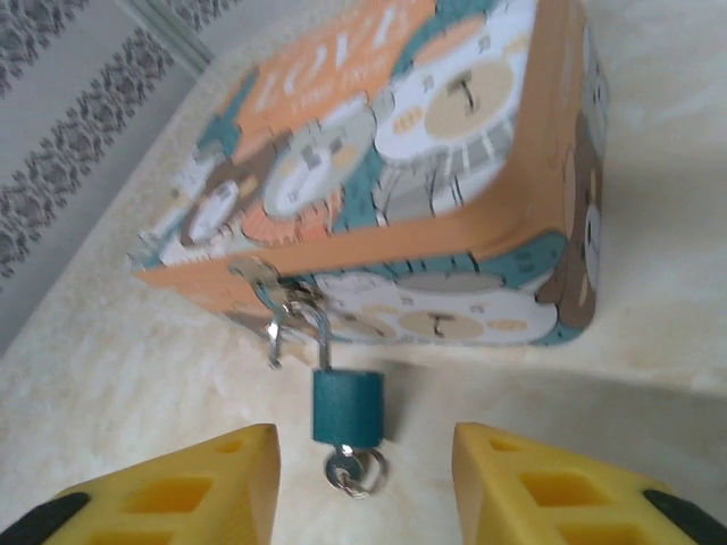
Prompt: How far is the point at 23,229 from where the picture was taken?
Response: ~24.0 inches

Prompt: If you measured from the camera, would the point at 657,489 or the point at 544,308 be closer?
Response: The point at 657,489

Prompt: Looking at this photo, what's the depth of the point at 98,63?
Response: ~26.5 inches

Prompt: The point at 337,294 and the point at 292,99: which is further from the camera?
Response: The point at 292,99

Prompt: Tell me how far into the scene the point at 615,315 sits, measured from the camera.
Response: ~5.1 inches

